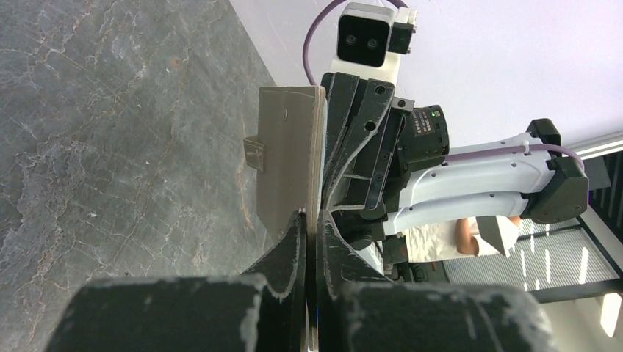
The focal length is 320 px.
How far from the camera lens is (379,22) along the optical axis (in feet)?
0.802

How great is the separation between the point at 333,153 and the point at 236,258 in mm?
218

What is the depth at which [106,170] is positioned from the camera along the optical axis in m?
0.251

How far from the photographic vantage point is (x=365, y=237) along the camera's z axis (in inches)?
18.08

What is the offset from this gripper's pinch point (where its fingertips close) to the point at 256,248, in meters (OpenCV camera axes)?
(-0.077, 0.074, 0.263)

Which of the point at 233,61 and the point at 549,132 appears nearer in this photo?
the point at 549,132

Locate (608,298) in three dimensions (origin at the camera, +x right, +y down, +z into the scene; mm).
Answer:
(3172, 1320, 3424)

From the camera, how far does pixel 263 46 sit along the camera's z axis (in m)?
0.626

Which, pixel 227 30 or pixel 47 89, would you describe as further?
pixel 227 30

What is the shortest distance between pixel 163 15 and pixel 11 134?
241 millimetres

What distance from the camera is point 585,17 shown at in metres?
0.562

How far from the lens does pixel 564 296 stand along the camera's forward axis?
11.720 feet

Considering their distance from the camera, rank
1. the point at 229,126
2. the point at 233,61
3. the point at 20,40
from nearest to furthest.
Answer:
1. the point at 20,40
2. the point at 229,126
3. the point at 233,61

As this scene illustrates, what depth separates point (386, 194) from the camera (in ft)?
1.247

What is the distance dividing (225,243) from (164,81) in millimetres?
191

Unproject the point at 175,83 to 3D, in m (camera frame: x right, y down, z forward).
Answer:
(-0.160, -0.105, 0.358)

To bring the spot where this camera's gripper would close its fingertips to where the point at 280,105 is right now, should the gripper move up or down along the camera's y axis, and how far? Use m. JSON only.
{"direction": "up", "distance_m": 0.058}

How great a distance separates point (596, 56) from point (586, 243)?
14.179 ft

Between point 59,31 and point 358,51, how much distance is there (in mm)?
238

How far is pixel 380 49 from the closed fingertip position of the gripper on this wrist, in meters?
0.173

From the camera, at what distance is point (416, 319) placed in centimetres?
3.1

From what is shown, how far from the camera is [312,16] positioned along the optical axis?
0.603m

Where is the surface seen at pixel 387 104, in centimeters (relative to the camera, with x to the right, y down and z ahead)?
(5.3, -5.4, 23.7)

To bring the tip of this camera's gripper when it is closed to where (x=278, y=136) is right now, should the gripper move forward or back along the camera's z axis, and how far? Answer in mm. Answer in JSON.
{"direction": "forward", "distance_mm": 33}

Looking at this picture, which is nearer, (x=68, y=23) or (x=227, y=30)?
(x=68, y=23)

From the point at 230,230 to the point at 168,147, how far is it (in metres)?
0.119

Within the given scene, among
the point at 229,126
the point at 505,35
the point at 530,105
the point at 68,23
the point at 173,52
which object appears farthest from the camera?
the point at 530,105
